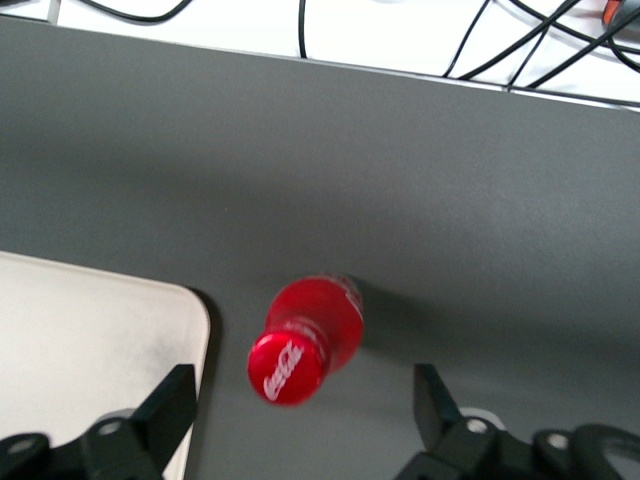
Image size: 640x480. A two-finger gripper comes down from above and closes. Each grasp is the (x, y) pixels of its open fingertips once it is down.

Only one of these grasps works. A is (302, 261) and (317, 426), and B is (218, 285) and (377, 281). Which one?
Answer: A

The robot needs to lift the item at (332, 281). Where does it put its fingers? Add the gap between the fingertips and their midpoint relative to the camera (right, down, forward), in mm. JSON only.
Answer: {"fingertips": [[256, 294], [360, 366]], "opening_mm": 50, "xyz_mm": [-7, 36, 154]}

